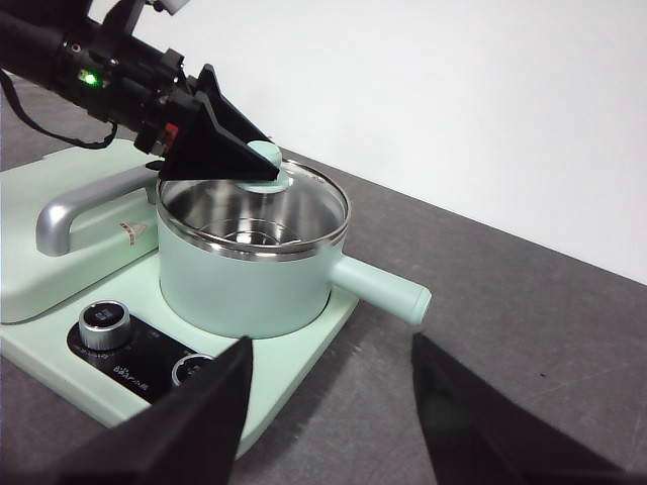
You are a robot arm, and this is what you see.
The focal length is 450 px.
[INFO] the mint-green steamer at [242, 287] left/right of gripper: Left
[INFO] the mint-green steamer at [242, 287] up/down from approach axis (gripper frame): 3.1 in down
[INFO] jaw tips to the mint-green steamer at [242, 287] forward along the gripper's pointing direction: 7.6 in
